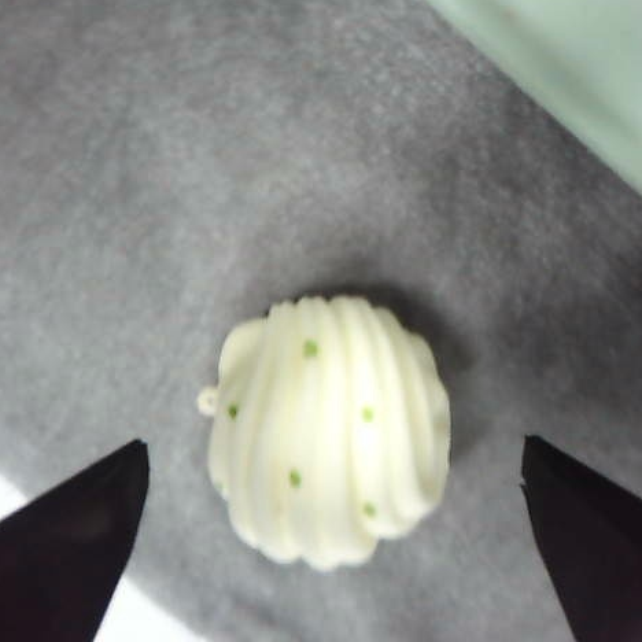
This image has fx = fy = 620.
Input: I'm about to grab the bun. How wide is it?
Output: roughly 2.1 inches
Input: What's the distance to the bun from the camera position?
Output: The depth is 4.7 inches.
